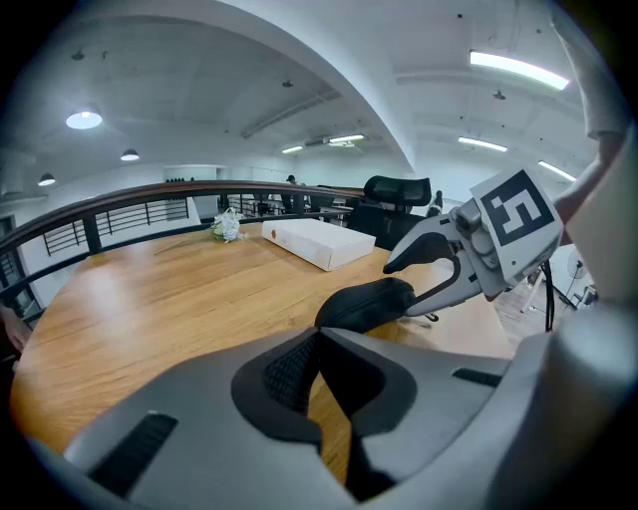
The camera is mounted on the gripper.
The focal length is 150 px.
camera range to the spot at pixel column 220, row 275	11.0 inches
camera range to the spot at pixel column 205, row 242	17.2 inches
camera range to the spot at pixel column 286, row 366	2.8 inches
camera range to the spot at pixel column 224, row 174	172.4 inches
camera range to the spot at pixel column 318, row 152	187.6 inches
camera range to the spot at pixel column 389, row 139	81.7 inches
